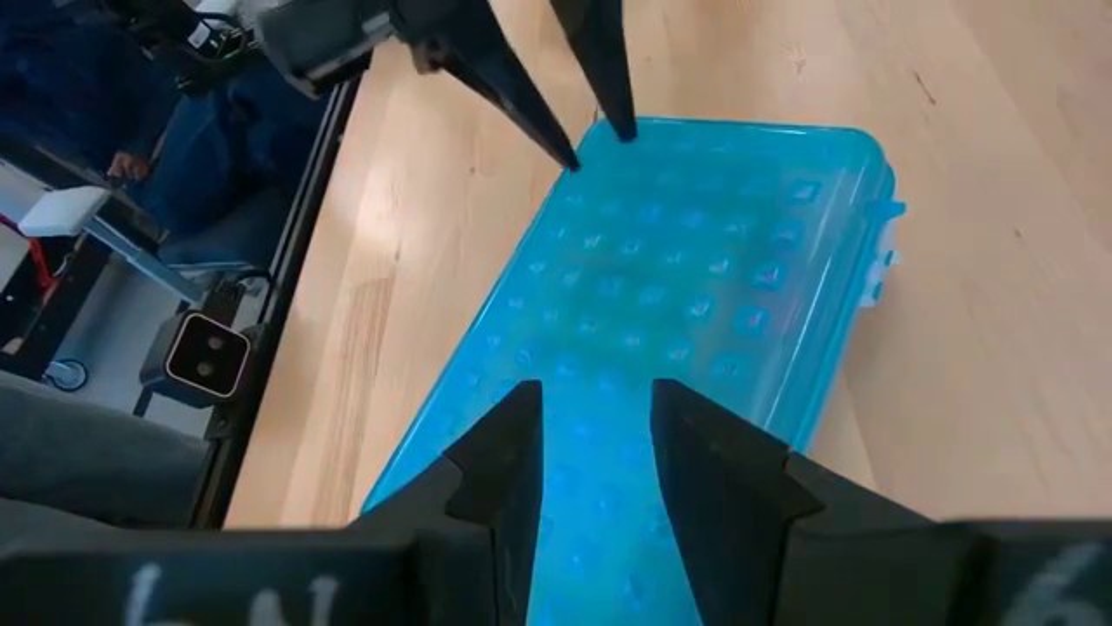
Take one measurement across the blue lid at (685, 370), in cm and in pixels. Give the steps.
Physical size ~ 12.2 cm
Edge pixels: (507, 264), (807, 443)
Size in pixels = sqrt((807 - 507)**2 + (443 - 264)**2) = 349 px
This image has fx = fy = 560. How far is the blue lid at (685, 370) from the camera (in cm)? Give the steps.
Distance from the camera = focal length * physical size / size in pixels = 560 * 12.2 / 349 = 19.6 cm
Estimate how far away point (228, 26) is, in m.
0.623
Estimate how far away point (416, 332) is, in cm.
32.2
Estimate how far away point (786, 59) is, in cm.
30.7
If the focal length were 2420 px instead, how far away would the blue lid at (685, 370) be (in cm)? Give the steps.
Distance from the camera = focal length * physical size / size in pixels = 2420 * 12.2 / 349 = 84.6 cm
